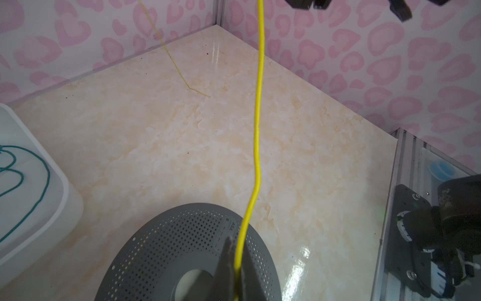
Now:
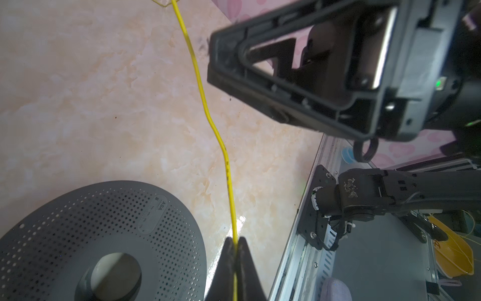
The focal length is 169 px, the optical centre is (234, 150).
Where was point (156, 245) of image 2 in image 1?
hidden
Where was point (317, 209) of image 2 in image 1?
[409, 240]
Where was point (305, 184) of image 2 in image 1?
[384, 208]
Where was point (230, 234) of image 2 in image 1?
[299, 264]
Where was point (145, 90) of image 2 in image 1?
[208, 128]
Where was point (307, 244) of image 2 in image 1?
[405, 287]
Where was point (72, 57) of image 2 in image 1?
[158, 113]
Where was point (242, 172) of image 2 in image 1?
[303, 196]
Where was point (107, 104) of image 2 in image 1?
[182, 143]
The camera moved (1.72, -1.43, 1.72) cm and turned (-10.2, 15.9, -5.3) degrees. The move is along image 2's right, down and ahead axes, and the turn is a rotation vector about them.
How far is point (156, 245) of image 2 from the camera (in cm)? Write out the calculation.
In image 1: hidden, so can't triangulate
Depth ≈ 19.6 cm
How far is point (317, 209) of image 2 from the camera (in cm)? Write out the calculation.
In image 1: (409, 240)
Lens distortion: small, but non-square pixels can throw off triangulation
Depth ≈ 40.5 cm
